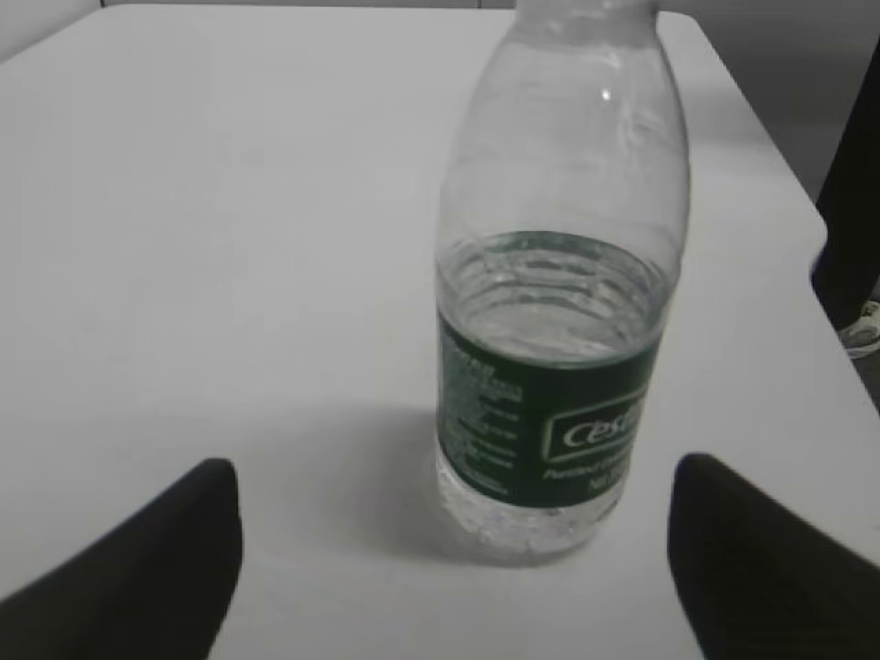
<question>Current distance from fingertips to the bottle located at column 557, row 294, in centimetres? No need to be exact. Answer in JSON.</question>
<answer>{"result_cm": 5}</answer>
